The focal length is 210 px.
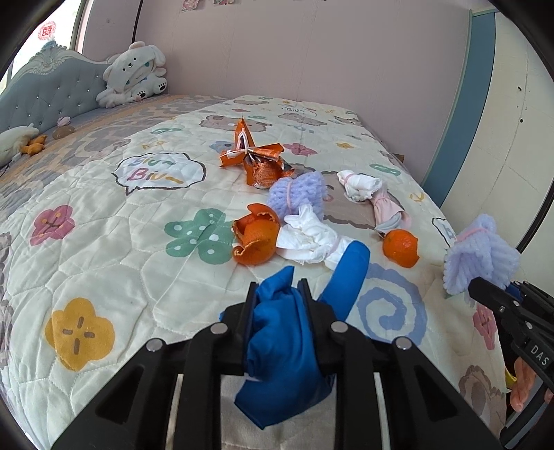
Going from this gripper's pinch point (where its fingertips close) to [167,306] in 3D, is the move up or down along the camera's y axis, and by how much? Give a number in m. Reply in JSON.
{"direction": "down", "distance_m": 0.020}

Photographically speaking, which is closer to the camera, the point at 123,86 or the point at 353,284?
the point at 353,284

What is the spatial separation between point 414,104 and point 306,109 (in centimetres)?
87.5

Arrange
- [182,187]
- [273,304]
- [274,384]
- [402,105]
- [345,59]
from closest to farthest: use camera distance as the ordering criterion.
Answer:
[274,384]
[273,304]
[182,187]
[345,59]
[402,105]

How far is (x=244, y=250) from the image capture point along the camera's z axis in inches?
7.05

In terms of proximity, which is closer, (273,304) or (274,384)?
(274,384)

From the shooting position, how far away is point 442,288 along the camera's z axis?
20.0 centimetres

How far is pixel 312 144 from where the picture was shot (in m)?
0.55

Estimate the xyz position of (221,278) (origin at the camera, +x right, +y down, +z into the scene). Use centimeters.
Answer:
(-4.8, 3.7, 17.7)

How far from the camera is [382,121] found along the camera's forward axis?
1.31 meters

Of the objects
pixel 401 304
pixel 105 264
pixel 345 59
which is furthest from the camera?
pixel 345 59

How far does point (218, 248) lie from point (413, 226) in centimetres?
30.6

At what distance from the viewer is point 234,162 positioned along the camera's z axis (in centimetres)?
32.5

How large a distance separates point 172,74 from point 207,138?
1.70 meters

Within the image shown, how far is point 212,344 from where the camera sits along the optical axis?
65 mm

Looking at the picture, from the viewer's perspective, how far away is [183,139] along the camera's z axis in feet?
1.46

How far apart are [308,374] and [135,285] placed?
0.15m

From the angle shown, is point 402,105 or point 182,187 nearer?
point 182,187

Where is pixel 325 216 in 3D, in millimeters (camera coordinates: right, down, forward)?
(64, -24, 276)

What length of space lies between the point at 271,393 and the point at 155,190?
286 mm

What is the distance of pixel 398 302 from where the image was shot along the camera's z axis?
0.595 feet

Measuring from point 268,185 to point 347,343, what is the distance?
254 mm

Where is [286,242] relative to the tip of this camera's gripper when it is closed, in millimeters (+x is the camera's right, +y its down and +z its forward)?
(9, -28, 63)

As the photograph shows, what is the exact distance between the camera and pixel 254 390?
0.07 meters

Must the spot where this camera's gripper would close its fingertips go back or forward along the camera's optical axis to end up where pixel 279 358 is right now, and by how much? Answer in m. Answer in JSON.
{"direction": "back", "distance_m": 0.059}

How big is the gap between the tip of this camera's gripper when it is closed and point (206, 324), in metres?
0.06

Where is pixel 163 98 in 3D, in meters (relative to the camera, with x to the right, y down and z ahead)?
(-0.902, -1.082, 1.249)
